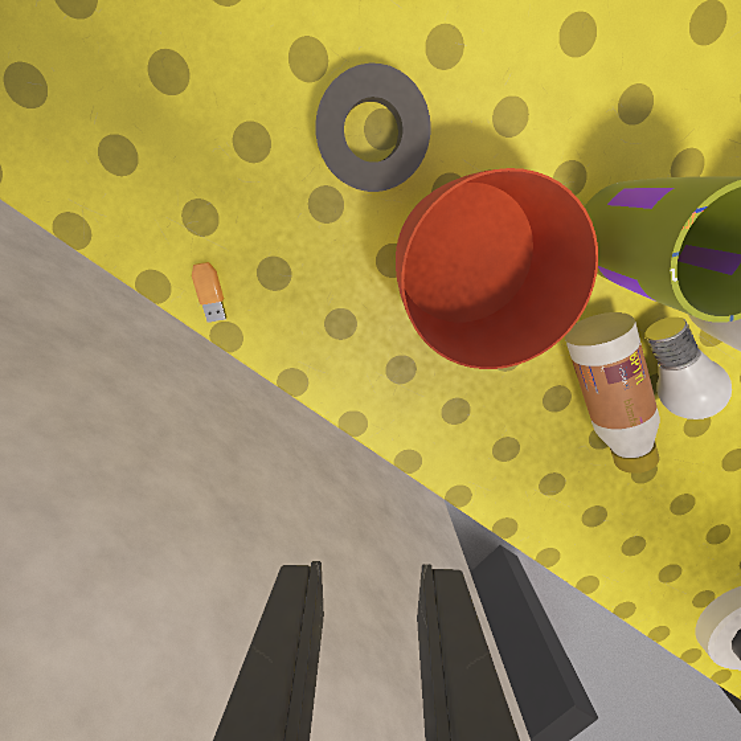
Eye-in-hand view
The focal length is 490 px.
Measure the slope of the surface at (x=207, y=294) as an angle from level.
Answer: About 1°
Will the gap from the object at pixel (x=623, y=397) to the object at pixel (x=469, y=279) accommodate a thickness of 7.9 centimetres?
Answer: No
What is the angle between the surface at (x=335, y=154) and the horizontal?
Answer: About 0°
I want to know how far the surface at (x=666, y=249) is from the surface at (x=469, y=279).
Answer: About 11.7 centimetres
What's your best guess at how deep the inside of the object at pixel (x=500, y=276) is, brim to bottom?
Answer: About 6.7 centimetres
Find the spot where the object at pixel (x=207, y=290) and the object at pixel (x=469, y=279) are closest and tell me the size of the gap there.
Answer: About 10.9 centimetres
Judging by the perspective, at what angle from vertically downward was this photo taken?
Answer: About 22°
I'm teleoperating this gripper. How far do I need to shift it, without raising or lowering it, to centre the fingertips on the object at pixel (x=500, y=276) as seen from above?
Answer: About 8.7 centimetres
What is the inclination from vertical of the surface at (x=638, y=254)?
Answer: About 1°
